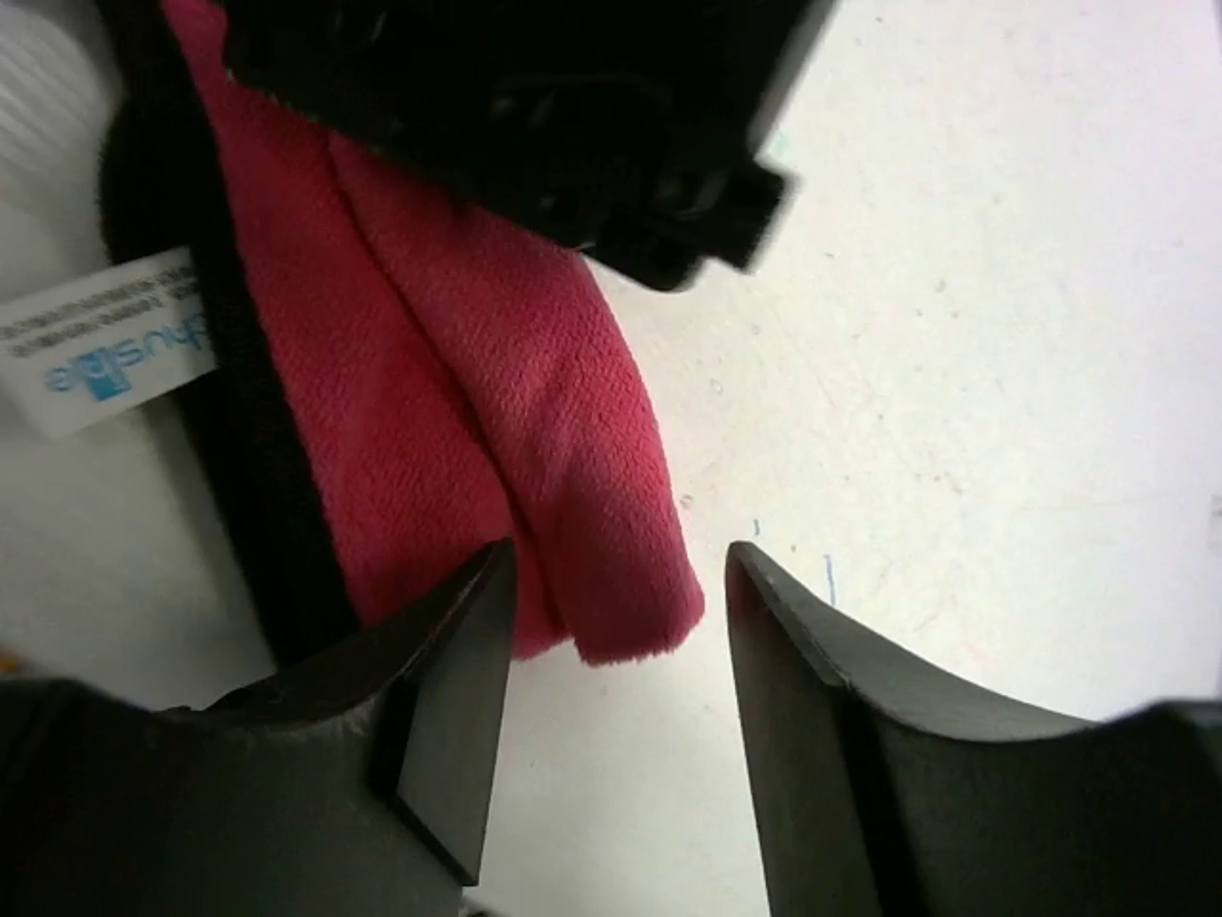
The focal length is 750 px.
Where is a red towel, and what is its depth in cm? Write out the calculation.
Location: (468, 400)
Endpoints: (278, 370), (585, 269)
Apparent span = √((585 − 278)² + (370 − 269)²) = 323 px
Real span ≈ 6.2 cm
Depth = focal length × real span / apparent span = 750 × 6.2 / 323 = 14.4 cm
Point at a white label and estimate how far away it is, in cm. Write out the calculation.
Location: (96, 344)
Endpoints: (82, 280), (126, 408)
Apparent span = √((126 − 82)² + (408 − 280)²) = 135 px
Real span ≈ 2.3 cm
Depth = focal length × real span / apparent span = 750 × 2.3 / 135 = 12.8 cm
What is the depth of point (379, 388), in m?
0.146
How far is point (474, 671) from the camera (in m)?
0.110
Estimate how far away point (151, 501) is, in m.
0.140
